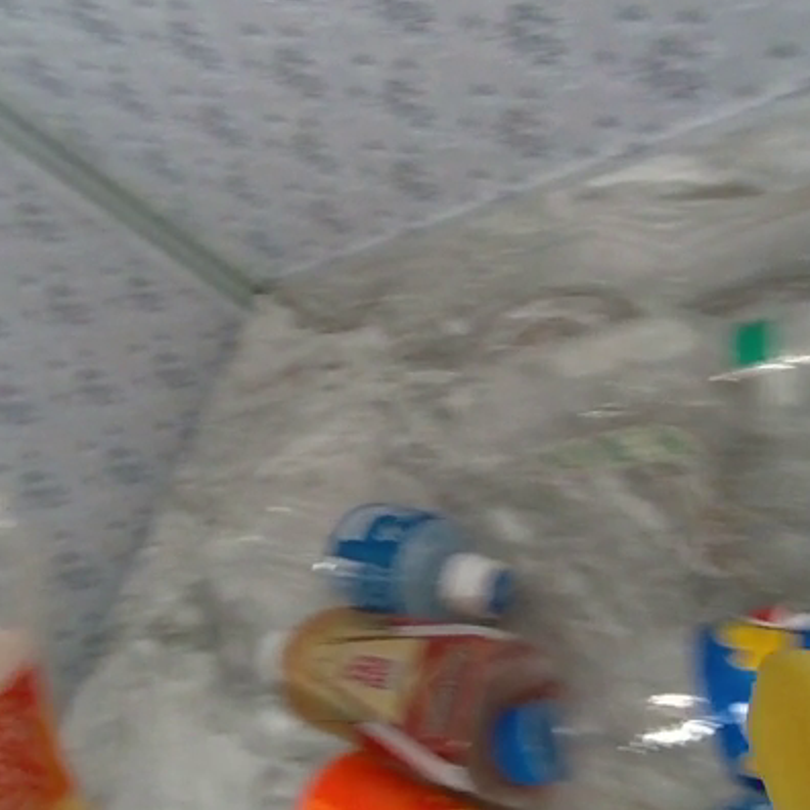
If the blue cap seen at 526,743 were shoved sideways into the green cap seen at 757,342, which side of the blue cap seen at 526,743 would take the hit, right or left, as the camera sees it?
right
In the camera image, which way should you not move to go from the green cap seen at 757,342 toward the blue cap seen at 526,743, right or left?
right
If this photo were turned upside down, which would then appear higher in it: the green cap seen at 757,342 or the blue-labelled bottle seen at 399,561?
the blue-labelled bottle
